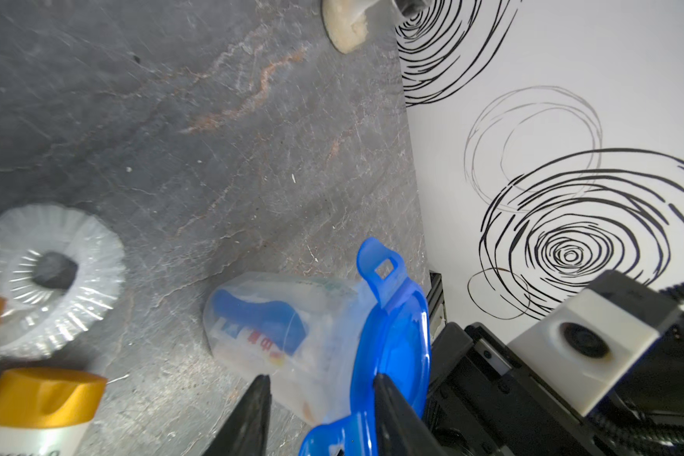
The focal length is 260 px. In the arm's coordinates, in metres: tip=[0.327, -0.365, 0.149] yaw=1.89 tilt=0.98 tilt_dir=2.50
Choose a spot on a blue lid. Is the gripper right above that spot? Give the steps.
Blue lid: at (384, 336)
Going straight down, the gripper lands at: (169, 316)
Gap right in the picture ≈ 0.023 m
Gap up in the picture ≈ 0.012 m, ignoring height (the point only appears below the landing spot because of the viewpoint)
Picture right, in the arm's axes = (cos(yaw), sin(yaw)) = (cos(1.89), sin(1.89)) = (-0.314, 0.949)
Picture up, in the arm's axes = (-sin(yaw), cos(yaw)) = (-0.949, -0.314)
Move = gap right × picture right + gap up × picture up = 0.023 × (-0.314, 0.949) + 0.012 × (-0.949, -0.314) = (-0.019, 0.018) m
New position = tip + move = (0.327, -0.365) + (-0.019, 0.018) = (0.308, -0.347) m
Distance to move = √((-0.019)² + 0.018²) = 0.026 m
Lined up (within 0.02 m)? 0.026 ≥ 0.02, so no
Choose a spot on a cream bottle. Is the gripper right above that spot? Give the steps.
Cream bottle: at (30, 424)
Going straight down, the gripper lands at: (169, 316)
Gap right in the picture ≈ -0.066 m
Gap up in the picture ≈ -0.031 m
Picture right, in the arm's axes = (cos(yaw), sin(yaw)) = (cos(1.89), sin(1.89)) = (-0.314, 0.949)
Picture up, in the arm's axes = (-sin(yaw), cos(yaw)) = (-0.949, -0.314)
Move = gap right × picture right + gap up × picture up = -0.066 × (-0.314, 0.949) + (-0.031) × (-0.949, -0.314) = (0.050, -0.053) m
New position = tip + move = (0.327, -0.365) + (0.050, -0.053) = (0.377, -0.418) m
Distance to move = √(0.050² + (-0.053)²) = 0.073 m
Lined up (within 0.02 m)? 0.073 ≥ 0.02, so no
